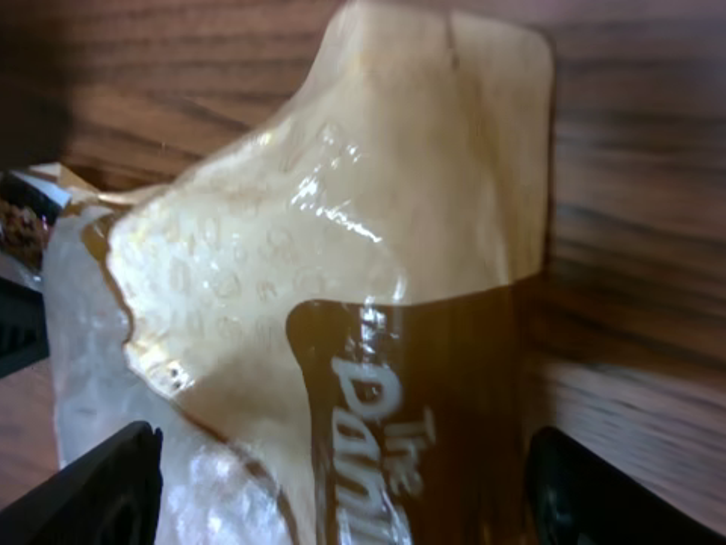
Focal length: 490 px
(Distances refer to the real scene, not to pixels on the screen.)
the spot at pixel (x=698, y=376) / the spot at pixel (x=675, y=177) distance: 4.1 centimetres
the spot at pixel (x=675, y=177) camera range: 9.3 centimetres
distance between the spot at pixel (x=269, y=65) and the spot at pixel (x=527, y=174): 6.9 centimetres
